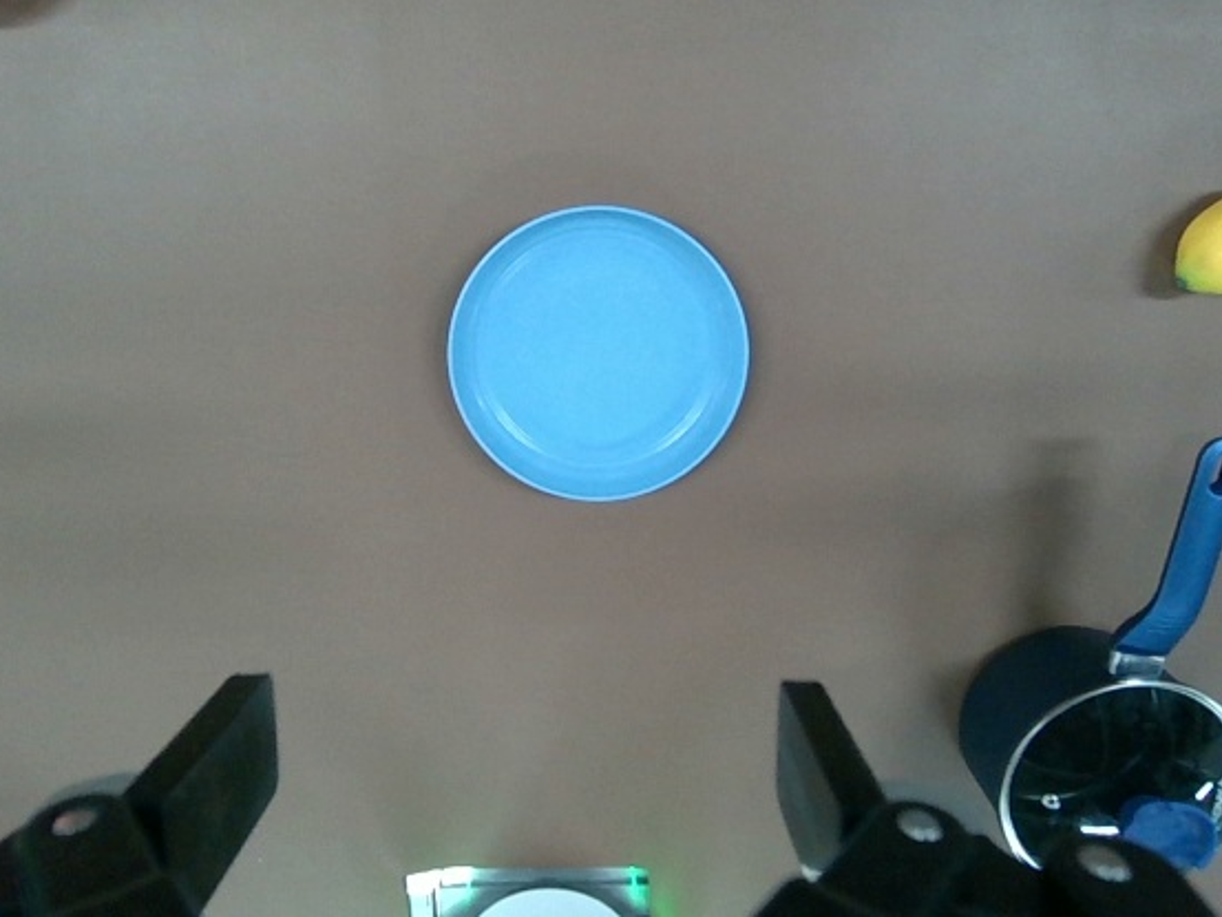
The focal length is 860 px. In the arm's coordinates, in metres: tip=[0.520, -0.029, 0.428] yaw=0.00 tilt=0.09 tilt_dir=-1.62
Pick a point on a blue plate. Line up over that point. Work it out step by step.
Blue plate: pixel (597, 336)
Where the gripper would land: (571, 347)
Gap right in the picture ≈ 0.018 m
Gap up in the picture ≈ 0.007 m
Picture right, in the arm's axes = (cos(yaw), sin(yaw)) = (cos(0.00), sin(0.00)) = (1.000, 0.000)
Picture up, in the arm's axes = (-sin(yaw), cos(yaw)) = (0.000, 1.000)
Move = gap right · picture right + gap up · picture up = 0.018 · (1.000, 0.000) + 0.007 · (0.000, 1.000) = (0.018, 0.007) m
New position = tip + move = (0.520, -0.029) + (0.018, 0.007) = (0.538, -0.022) m
Length of the move = √(0.018² + 0.007²) = 0.019 m
Lined up already (within 0.02 m)? 0.019 < 0.02, so yes
